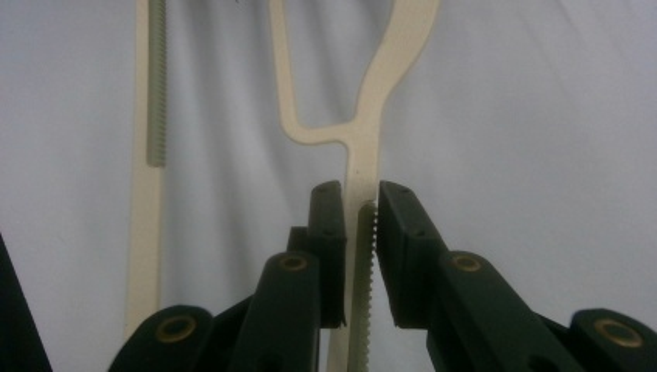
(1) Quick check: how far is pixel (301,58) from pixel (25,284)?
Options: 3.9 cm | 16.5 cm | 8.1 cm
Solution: 16.5 cm
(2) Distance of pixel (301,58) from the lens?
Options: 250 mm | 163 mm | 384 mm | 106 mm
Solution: 163 mm
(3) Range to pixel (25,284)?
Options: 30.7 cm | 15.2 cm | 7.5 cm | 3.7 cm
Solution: 15.2 cm
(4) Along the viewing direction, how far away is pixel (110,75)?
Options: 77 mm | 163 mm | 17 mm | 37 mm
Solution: 163 mm
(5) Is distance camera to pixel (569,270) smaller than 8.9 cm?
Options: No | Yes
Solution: No
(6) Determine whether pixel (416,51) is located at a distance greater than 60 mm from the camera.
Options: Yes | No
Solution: Yes
